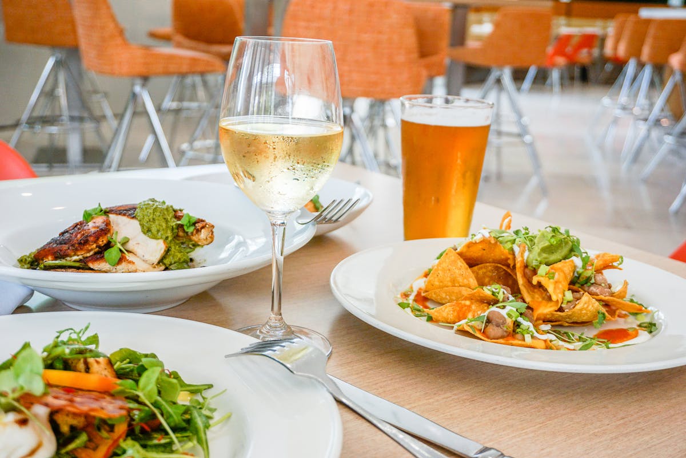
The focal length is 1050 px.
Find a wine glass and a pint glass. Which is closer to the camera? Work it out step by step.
Wine glass: pixel (282, 141), depth ≈ 72.2 cm
Pint glass: pixel (441, 162), depth ≈ 102.0 cm
Depths: 72.2 < 102.0
Closer: wine glass
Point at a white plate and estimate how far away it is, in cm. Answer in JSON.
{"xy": [324, 197], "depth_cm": 111.0}
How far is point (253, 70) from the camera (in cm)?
71.8
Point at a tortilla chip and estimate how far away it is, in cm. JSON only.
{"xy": [504, 340], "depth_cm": 73.2}
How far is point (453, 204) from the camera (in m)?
1.034
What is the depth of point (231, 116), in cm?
73.2
